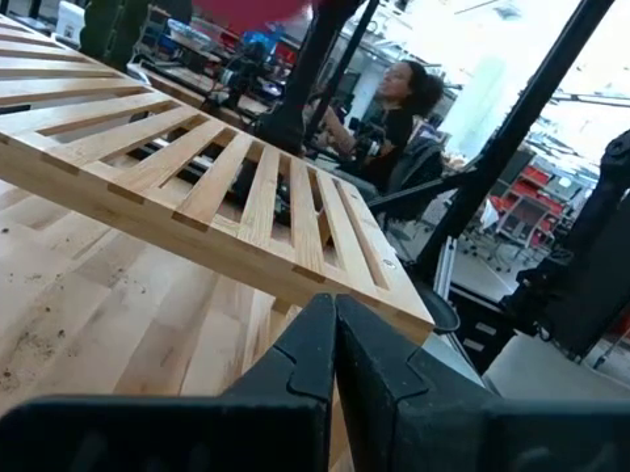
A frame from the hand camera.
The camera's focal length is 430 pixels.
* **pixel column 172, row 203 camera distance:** 18.5 centimeters.
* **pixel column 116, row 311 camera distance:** 37.5 centimeters.
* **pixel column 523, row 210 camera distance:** 503.9 centimeters.
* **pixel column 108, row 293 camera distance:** 39.1 centimeters.
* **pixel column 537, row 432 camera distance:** 3.6 centimeters.
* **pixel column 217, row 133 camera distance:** 34.0 centimeters.
